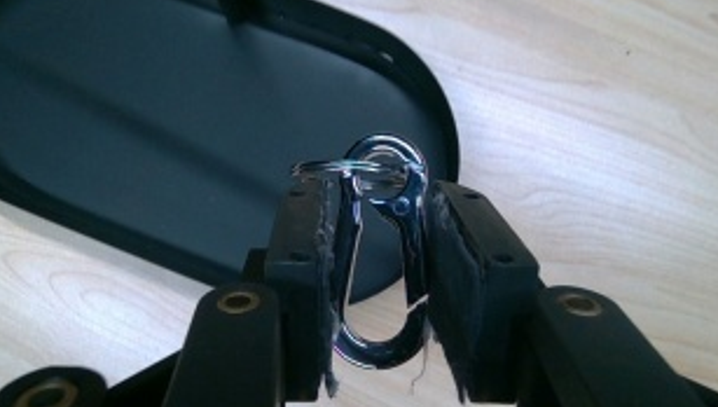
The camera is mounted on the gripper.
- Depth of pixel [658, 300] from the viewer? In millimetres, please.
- 273 mm
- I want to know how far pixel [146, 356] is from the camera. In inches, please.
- 10.6 in
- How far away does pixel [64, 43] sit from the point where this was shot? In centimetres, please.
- 28.8 cm
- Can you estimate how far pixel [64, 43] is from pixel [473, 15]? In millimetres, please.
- 237 mm
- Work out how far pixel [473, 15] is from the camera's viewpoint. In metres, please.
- 0.293 m
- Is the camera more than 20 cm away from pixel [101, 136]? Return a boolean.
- true
